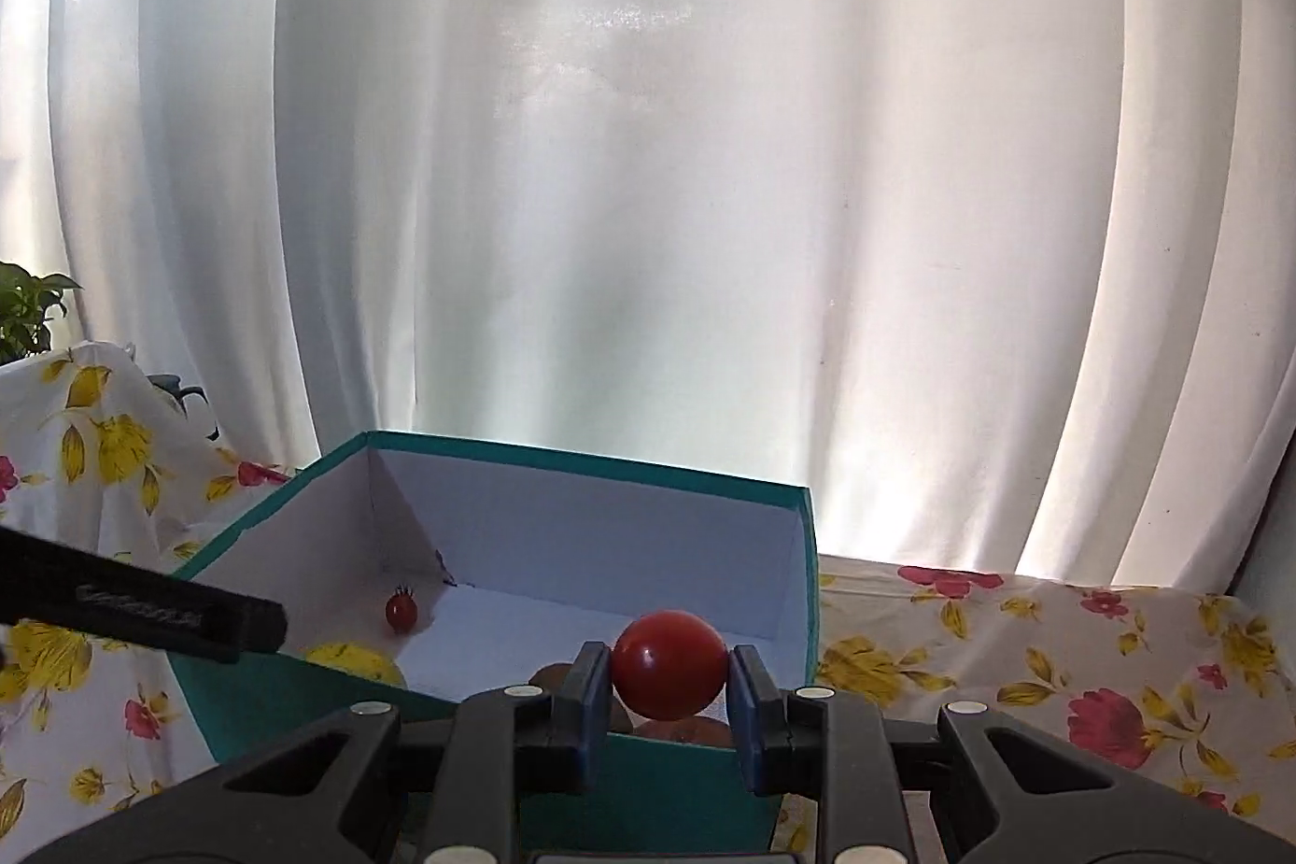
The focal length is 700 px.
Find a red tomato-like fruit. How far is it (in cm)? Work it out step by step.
Location: (668, 665)
Endpoints: (627, 706), (708, 625)
Size in pixels = √((708 − 627)² + (706 − 625)²) = 115 px
Physical size ≈ 2.3 cm
Depth = focal length × physical size / size in pixels = 700 × 2.3 / 115 = 14.0 cm
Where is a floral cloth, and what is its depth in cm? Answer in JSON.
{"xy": [1176, 686], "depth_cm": 38.4}
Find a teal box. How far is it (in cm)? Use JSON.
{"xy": [528, 556], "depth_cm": 44.0}
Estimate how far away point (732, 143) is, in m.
0.403
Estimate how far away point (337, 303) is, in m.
0.483
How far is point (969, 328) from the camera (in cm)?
42.6
